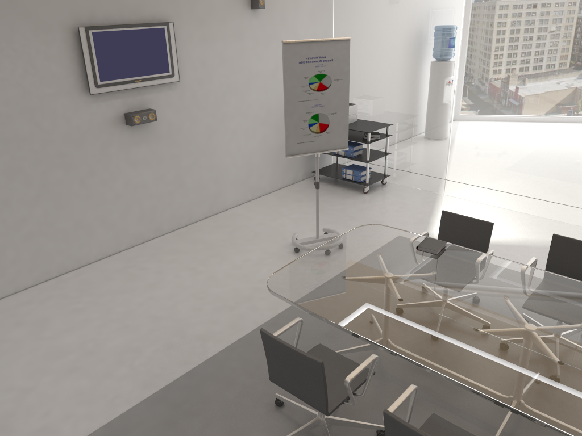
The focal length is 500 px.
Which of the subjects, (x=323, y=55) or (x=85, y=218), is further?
(x=85, y=218)

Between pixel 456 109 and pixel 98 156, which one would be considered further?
pixel 456 109

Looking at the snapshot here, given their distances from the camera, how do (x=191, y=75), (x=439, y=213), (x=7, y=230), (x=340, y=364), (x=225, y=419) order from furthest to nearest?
(x=439, y=213) → (x=191, y=75) → (x=7, y=230) → (x=225, y=419) → (x=340, y=364)

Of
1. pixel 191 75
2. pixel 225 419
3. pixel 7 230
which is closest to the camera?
pixel 225 419

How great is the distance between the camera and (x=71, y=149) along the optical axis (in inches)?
185

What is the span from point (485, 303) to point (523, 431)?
803 mm

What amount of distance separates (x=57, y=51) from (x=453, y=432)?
4.24 metres

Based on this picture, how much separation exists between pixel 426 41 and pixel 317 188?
259 centimetres

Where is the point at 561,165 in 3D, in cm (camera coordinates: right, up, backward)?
(300, 58, -560)

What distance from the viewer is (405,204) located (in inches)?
252

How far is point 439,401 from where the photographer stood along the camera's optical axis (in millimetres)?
3248

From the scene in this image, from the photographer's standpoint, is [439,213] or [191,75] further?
[439,213]

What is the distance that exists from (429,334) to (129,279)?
3.12m

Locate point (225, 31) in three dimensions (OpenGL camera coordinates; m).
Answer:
(-0.73, 2.11, -5.69)

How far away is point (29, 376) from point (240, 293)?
176 centimetres

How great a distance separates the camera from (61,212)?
4.78m

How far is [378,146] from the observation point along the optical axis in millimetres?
7138

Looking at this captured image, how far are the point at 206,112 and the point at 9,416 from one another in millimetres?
3651

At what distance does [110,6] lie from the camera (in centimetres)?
464

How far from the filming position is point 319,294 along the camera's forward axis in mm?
3127

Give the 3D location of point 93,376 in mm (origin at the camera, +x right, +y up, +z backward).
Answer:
(-1395, -1122, -3559)

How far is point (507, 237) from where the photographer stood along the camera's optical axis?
5.45m

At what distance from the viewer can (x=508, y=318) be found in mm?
2840
